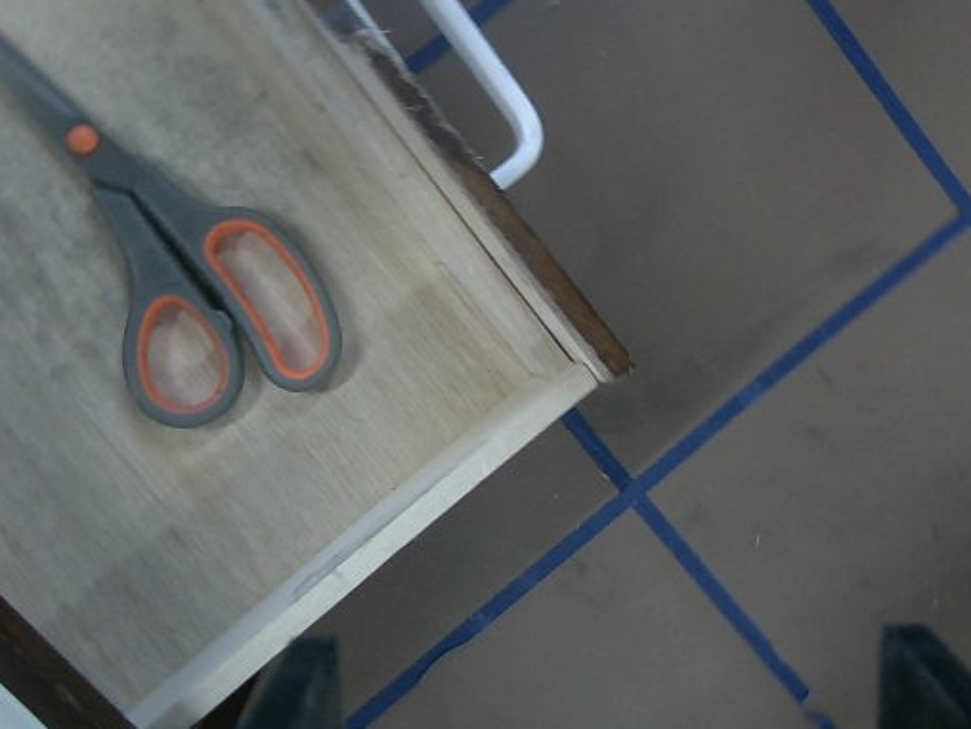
How much does the wrist need to advance for the fingertips to be even with the handle at (x=182, y=362)? Use millimeters. Just the number.
172
Move the jaws to point at the handle at (x=182, y=362): how far each way? Use millimeters. Just the number. Use signs: + is right and up.
-143, 24
